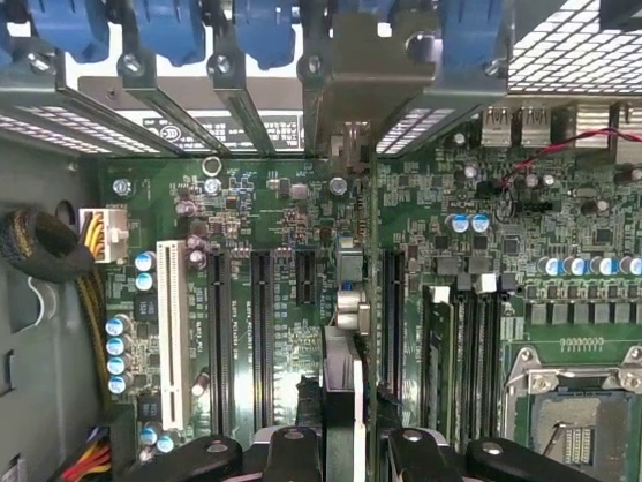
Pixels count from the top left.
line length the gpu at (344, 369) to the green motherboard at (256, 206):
10 centimeters.
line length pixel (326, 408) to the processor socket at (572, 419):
16 centimeters.
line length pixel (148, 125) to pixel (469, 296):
15 centimeters.
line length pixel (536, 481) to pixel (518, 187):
15 centimeters.
